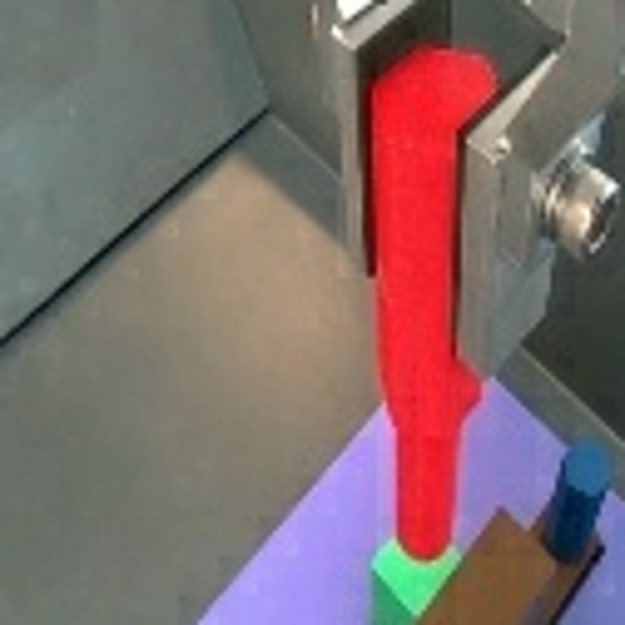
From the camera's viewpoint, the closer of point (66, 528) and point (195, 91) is point (66, 528).
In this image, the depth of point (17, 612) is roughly 44.8cm.
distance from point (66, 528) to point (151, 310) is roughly 12.7cm
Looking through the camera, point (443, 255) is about 13.6cm away.
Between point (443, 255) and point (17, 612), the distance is 39.0cm.
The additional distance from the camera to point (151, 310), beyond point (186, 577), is 9.5cm.
